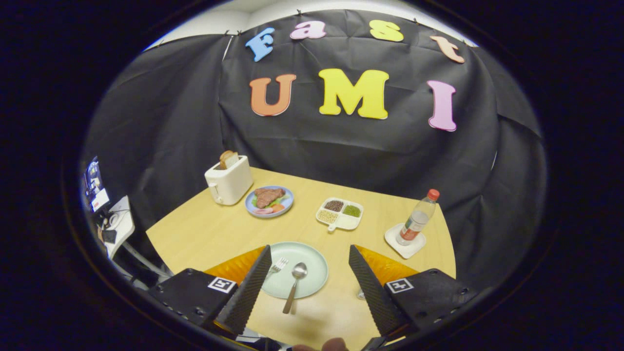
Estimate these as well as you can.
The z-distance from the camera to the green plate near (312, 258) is 14.7 in.
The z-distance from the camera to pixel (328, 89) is 26.3 in.
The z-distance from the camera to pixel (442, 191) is 27.3 in.
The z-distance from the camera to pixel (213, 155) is 35.5 in.
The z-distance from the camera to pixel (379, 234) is 18.2 in.
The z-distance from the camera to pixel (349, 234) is 18.5 in.
